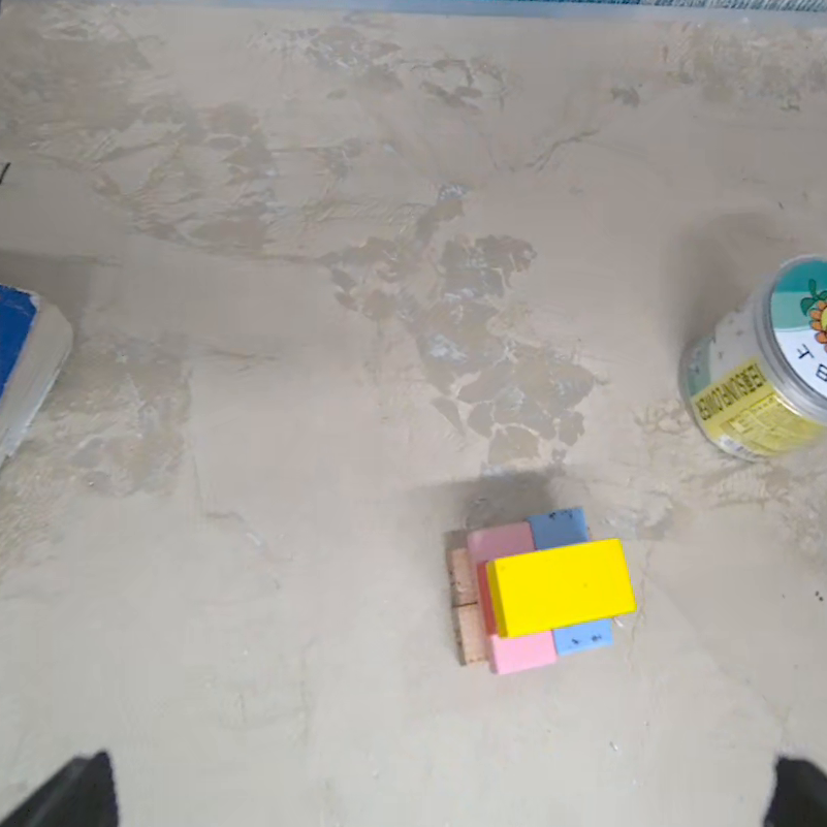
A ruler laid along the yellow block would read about 63 mm.
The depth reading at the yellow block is 299 mm.
